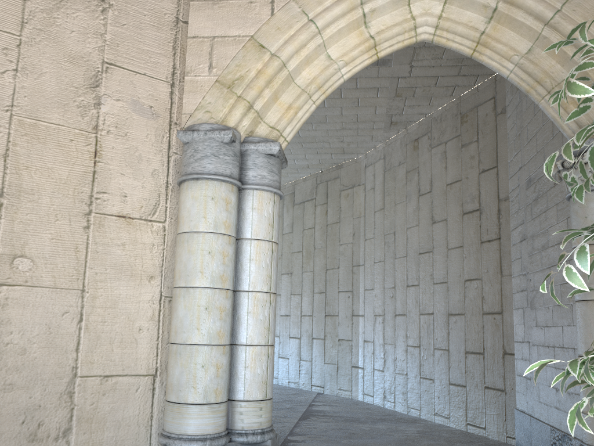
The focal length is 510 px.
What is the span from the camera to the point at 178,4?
2.51 meters

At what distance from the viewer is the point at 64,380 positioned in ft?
6.69

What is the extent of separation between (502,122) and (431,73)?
81 centimetres

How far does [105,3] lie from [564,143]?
2842 millimetres

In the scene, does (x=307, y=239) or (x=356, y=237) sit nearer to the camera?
(x=356, y=237)

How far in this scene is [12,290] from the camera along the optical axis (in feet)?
6.46

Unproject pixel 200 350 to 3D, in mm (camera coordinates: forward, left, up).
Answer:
(2077, 390, -418)

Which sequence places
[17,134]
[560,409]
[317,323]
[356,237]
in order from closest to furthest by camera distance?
[17,134] → [560,409] → [356,237] → [317,323]

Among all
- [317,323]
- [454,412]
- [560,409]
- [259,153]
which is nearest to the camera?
[259,153]

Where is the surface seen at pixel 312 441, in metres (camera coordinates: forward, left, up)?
(4.19, -0.13, -1.58)

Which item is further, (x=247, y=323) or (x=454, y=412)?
(x=454, y=412)

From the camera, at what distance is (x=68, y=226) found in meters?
2.11

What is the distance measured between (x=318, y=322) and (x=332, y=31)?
568cm

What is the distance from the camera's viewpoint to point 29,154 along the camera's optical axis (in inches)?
81.1

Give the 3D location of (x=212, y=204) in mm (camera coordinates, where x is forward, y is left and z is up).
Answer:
(2177, 358, 179)

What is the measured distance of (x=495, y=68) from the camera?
2422mm

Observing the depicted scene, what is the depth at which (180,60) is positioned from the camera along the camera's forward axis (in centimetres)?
249

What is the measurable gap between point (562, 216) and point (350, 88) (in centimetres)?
264

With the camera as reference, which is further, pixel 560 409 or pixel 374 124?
pixel 374 124

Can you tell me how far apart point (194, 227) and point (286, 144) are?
25.4 inches

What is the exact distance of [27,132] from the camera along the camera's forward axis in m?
2.06

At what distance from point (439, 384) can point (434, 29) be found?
3803 mm

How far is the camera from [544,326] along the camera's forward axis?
3678 millimetres
